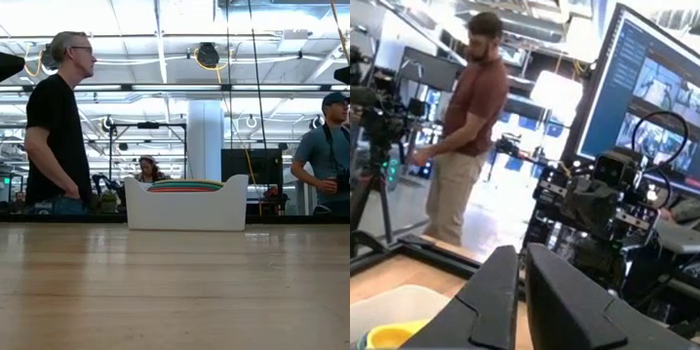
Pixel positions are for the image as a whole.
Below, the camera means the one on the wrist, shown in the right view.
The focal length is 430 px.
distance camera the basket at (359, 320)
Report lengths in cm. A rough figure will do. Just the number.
41
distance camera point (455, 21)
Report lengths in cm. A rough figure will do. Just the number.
533
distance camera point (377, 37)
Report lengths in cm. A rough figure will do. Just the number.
509
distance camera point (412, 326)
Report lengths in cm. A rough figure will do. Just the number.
38
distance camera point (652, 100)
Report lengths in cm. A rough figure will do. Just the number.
130
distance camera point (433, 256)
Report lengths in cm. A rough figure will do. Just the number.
82
